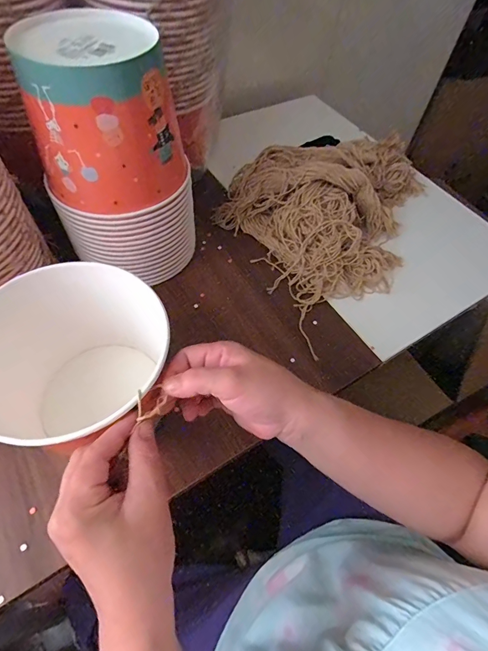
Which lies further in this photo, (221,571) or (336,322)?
(221,571)

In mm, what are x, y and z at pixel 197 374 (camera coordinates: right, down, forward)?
(-35, 36, 270)

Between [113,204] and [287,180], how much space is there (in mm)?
260

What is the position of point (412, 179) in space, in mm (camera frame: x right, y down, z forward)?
(293, -253, 625)

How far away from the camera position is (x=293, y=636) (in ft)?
1.145

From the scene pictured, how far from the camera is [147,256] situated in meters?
0.441

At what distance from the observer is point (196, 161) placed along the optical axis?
1.849ft

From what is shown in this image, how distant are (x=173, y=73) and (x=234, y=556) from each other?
71.2 cm

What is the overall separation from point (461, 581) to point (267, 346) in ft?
0.925

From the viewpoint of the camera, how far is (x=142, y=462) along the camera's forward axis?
0.798 ft

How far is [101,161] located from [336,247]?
302 millimetres

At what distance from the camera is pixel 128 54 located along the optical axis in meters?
0.325

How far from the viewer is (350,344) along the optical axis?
1.519ft

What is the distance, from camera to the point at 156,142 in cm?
35.7

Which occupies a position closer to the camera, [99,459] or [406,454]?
[99,459]

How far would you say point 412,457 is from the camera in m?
0.302

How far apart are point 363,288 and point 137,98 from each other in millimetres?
357

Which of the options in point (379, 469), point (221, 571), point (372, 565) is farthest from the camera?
point (221, 571)

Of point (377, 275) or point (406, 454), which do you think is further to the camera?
point (377, 275)

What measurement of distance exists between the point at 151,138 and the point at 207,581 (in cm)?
63.6

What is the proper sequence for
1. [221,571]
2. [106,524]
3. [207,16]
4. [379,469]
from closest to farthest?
[106,524] → [379,469] → [207,16] → [221,571]

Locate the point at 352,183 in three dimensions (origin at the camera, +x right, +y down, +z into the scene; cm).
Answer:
(15.5, -20.2, 51.3)

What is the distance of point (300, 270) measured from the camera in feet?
1.630
